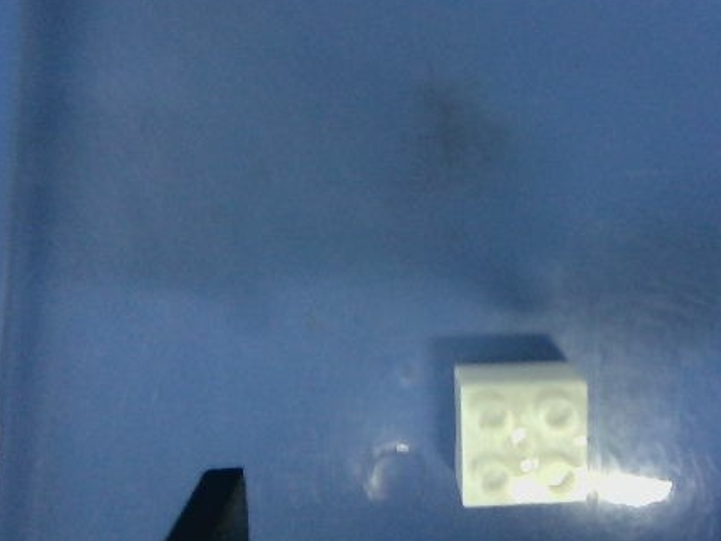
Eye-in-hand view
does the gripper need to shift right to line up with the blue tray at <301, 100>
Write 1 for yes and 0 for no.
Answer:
0
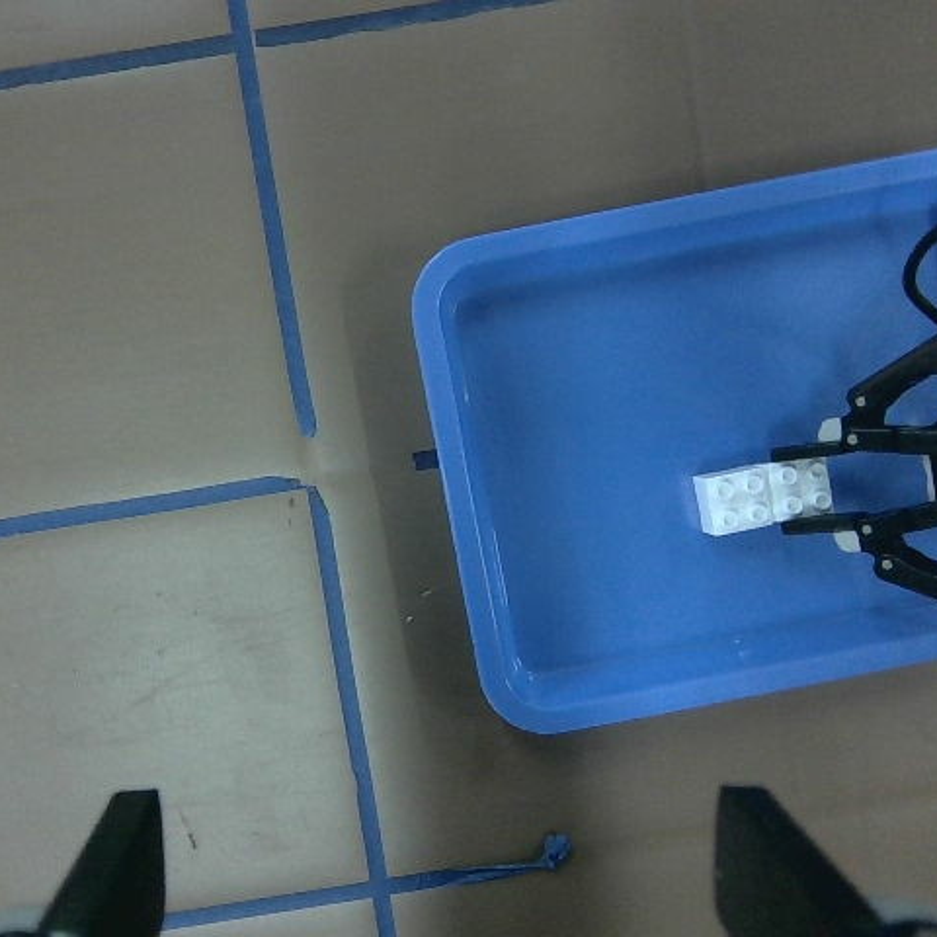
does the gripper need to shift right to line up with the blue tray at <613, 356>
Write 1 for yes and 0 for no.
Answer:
1
